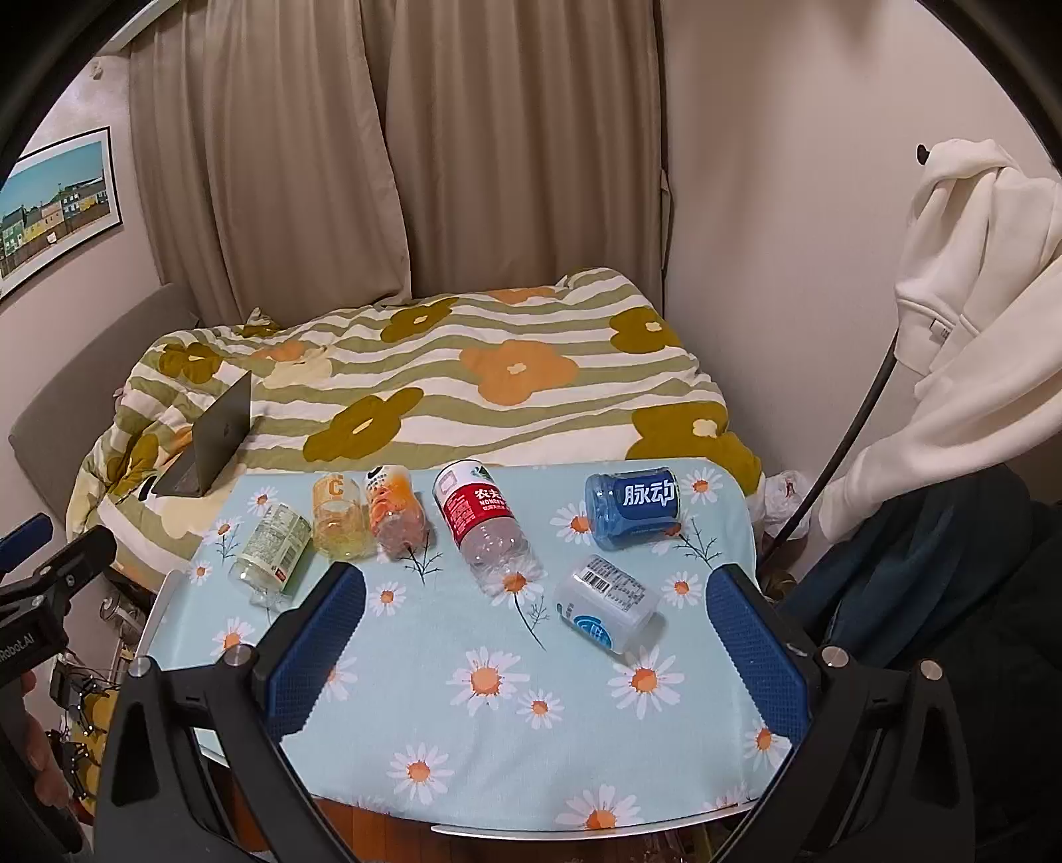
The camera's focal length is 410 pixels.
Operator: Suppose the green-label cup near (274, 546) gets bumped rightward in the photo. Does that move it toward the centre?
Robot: Yes
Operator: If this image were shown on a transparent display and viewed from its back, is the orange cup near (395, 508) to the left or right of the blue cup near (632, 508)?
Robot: Right
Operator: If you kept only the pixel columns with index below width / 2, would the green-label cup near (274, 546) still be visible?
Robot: Yes
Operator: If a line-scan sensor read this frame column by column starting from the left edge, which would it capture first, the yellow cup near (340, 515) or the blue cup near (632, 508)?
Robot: The yellow cup
